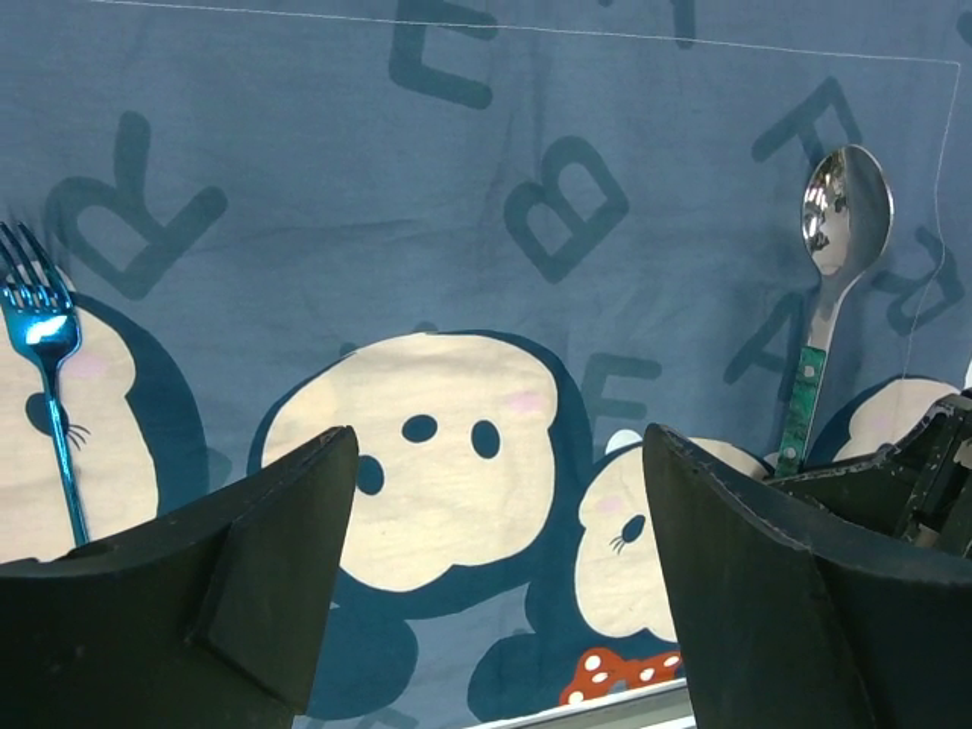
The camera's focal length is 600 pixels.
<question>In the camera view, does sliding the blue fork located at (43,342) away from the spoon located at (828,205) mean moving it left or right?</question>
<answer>Left.</answer>
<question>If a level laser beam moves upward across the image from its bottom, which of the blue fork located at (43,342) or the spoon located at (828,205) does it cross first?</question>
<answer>The blue fork.</answer>
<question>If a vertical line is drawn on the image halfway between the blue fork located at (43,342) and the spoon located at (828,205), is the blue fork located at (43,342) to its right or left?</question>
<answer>Left.</answer>
